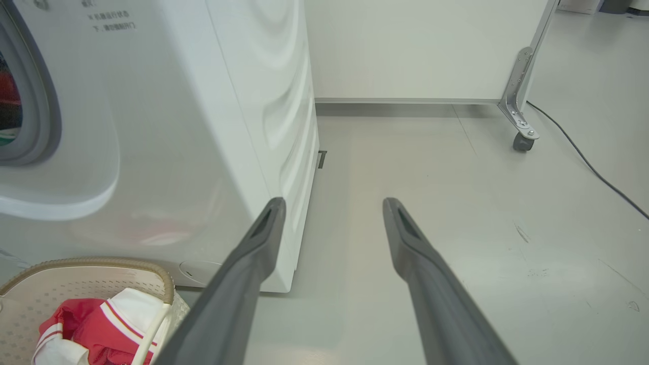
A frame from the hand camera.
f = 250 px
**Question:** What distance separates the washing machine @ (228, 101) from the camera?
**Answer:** 22.3 cm

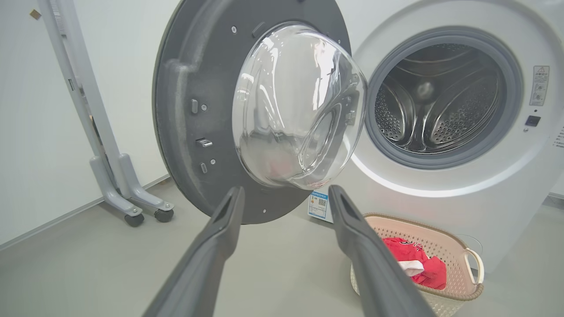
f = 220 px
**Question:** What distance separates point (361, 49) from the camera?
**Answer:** 51.7 cm

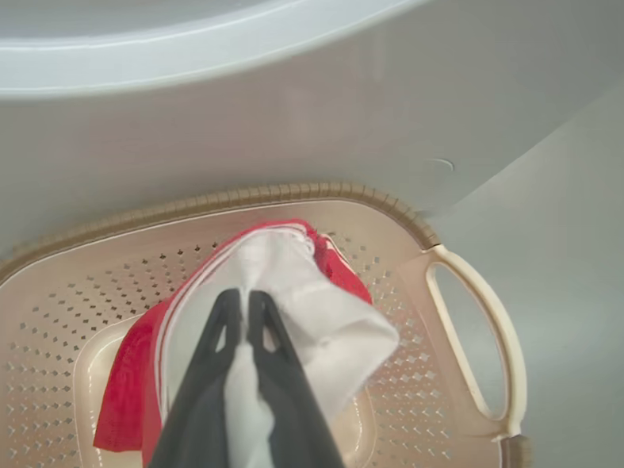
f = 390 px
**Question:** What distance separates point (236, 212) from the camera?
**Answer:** 24.3 cm

